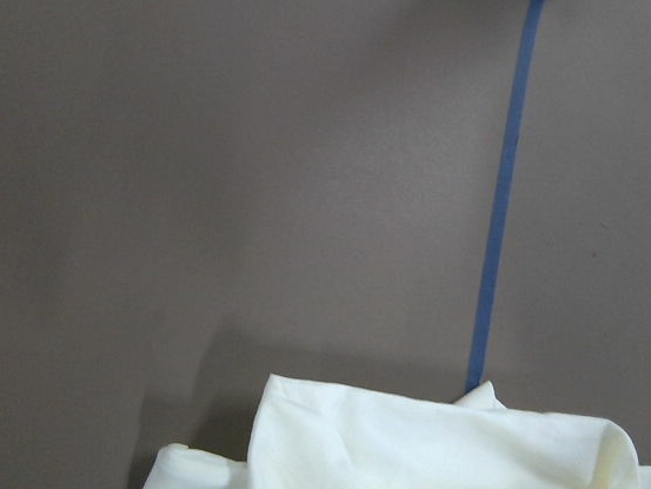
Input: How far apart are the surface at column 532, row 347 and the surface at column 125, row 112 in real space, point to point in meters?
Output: 0.257 meters
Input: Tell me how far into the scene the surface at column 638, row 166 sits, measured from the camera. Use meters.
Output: 0.371 meters
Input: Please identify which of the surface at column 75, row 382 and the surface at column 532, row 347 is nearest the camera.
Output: the surface at column 75, row 382
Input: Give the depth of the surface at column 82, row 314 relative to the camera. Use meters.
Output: 0.239 meters
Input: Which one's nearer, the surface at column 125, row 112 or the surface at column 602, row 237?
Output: the surface at column 125, row 112
